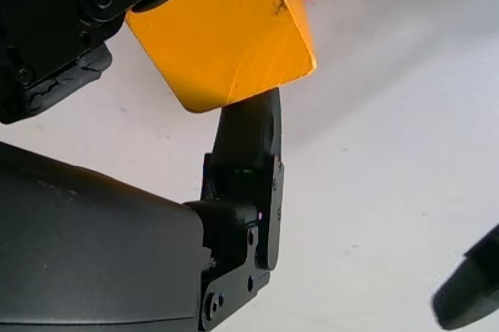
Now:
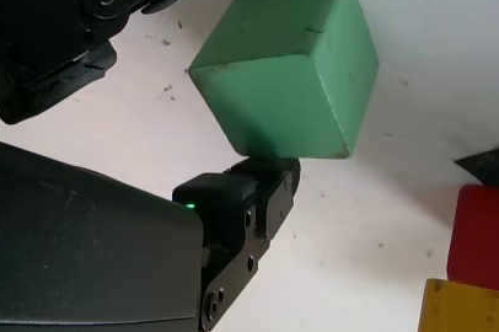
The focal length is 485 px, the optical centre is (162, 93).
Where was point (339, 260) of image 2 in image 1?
[129, 82]
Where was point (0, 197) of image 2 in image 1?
on the gripper
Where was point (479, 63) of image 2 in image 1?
out of view
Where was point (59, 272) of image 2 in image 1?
on the gripper
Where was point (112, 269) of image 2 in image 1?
on the gripper
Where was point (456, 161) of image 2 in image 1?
out of view
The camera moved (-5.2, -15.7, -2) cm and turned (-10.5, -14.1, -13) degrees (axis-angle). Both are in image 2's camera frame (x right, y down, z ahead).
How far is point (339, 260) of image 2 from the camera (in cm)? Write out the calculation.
Match in image 1: (129, 82)
Lens distortion: small
Without the rotation = (129, 82) rotated by (10.5, 14.1, 13) degrees = (263, -2)
Disparity in y = -2 − 260 = -262 px
Pixels from centre = -2 − 93 = -95 px
Depth = (focal length × move down − pixels from centre × move ahead) ÷ disparity = (485 × (-15.7) − (-95) × (-2)) ÷ (-262) = (-7614.5 − 190) ÷ (-262) = -7804.5 ÷ (-262) = 29.8 cm
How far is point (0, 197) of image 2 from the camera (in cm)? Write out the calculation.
Match in image 1: it moves with the camera, so can't triangulate
Depth ≈ 6.1 cm
